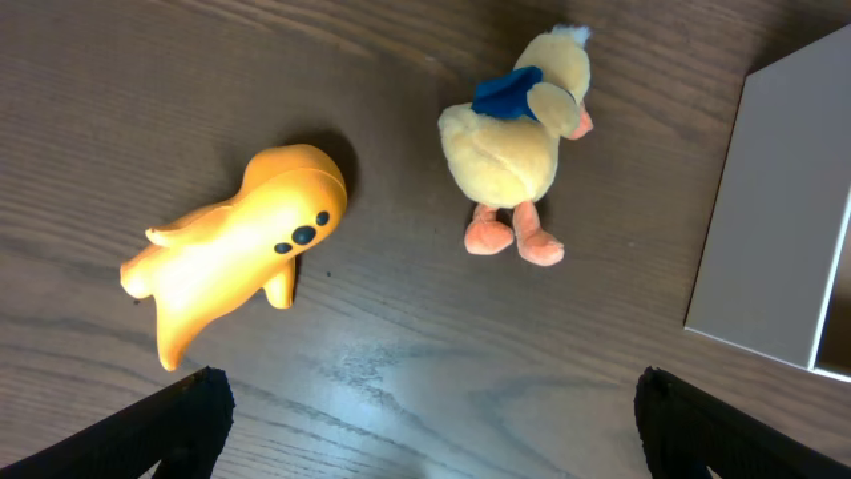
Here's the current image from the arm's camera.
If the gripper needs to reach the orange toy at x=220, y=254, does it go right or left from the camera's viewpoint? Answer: Left.
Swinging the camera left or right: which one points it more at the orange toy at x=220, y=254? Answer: Left.
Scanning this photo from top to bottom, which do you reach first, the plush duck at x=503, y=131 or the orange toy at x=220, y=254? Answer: The plush duck.
